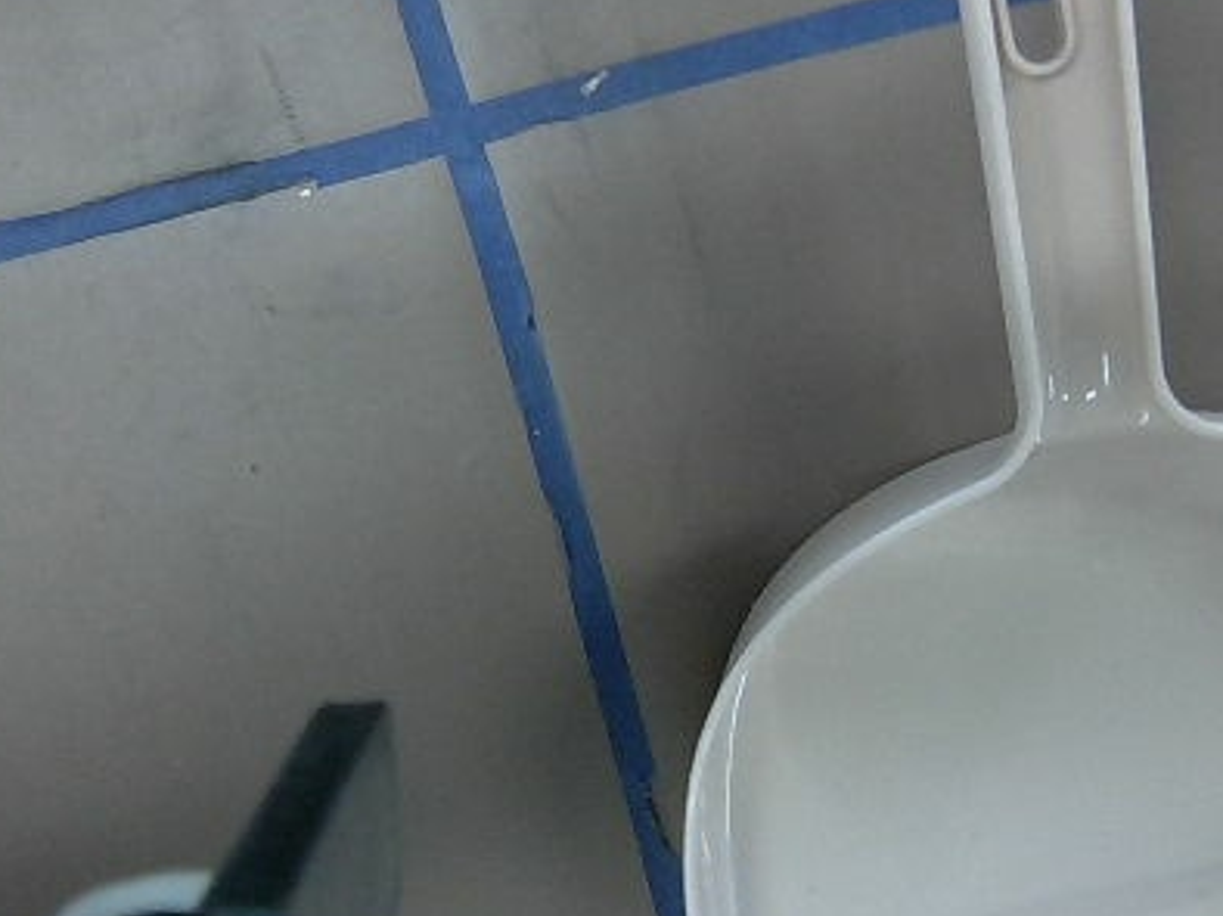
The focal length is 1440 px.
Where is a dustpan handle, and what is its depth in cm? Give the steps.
Pixel: (1056, 91)
Opposite edges: (978, 131), (1138, 111)
Size in pixels = √((1138 - 978)² + (131 - 111)²) = 161 px
Real size ≈ 3.9 cm
Depth = focal length · real size / size in pixels = 1440 · 3.9 / 161 = 34.9 cm
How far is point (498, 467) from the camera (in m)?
0.365
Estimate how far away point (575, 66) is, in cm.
35.2
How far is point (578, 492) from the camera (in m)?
0.366
